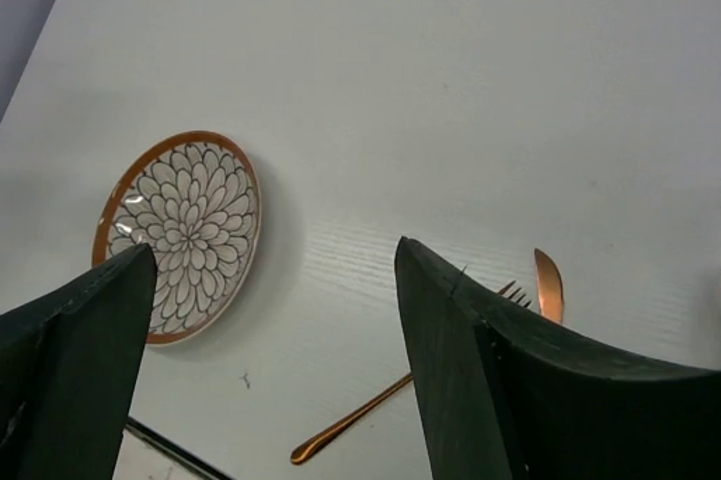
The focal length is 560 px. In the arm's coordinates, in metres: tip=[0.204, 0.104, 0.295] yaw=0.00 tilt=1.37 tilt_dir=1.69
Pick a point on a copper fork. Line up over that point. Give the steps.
Copper fork: at (312, 447)
Where the gripper would land: (507, 367)
Offset right in the image ≈ -0.149 m
Offset up in the image ≈ -0.044 m
Image right, in the arm's axes = (cos(yaw), sin(yaw)) = (cos(0.00), sin(0.00)) = (1.000, 0.000)
Image up, in the arm's axes = (-sin(yaw), cos(yaw)) = (0.000, 1.000)
Move = offset right × image right + offset up × image up = -0.149 × (1.000, 0.000) + (-0.044) × (0.000, 1.000) = (-0.149, -0.044) m
Target = tip + move = (0.204, 0.104) + (-0.149, -0.044) = (0.055, 0.060) m
Length of the move = √((-0.149)² + (-0.044)²) = 0.155 m
Lined up before moving (within 0.02 m)? 0.155 ≥ 0.02, so no
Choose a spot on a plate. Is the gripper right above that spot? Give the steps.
Plate: at (187, 201)
Where the gripper would land: (507, 367)
Offset right in the image ≈ -0.276 m
Offset up in the image ≈ 0.180 m
Image right, in the arm's axes = (cos(yaw), sin(yaw)) = (cos(0.00), sin(0.00)) = (1.000, 0.000)
Image up, in the arm's axes = (-sin(yaw), cos(yaw)) = (0.000, 1.000)
Move = offset right × image right + offset up × image up = -0.276 × (1.000, 0.000) + 0.180 × (0.000, 1.000) = (-0.276, 0.180) m
Target = tip + move = (0.204, 0.104) + (-0.276, 0.180) = (-0.072, 0.284) m
Length of the move = √((-0.276)² + 0.180²) = 0.330 m
Lined up (within 0.02 m)? 0.330 ≥ 0.02, so no
